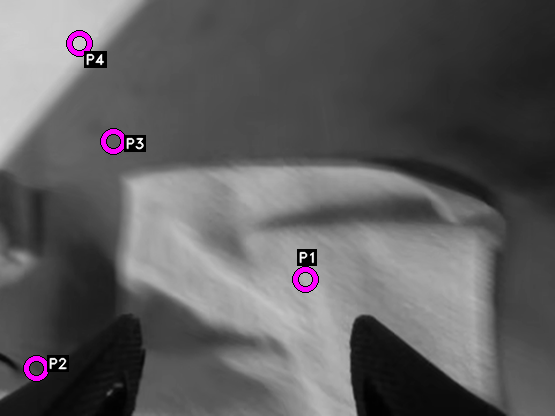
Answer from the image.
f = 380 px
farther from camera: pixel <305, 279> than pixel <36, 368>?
no
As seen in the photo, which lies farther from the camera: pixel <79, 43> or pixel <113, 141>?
pixel <79, 43>
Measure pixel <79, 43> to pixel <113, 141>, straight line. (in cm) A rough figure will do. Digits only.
18
